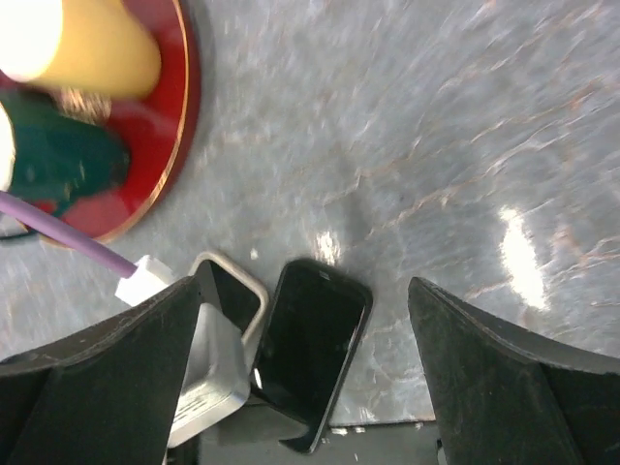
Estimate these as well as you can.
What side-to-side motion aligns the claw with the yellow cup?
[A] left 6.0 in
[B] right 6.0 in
[A]
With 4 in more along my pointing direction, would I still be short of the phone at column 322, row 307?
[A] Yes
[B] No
[B]
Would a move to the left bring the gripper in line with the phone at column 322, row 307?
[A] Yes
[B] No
[B]
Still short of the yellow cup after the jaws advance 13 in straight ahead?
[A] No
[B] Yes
[A]
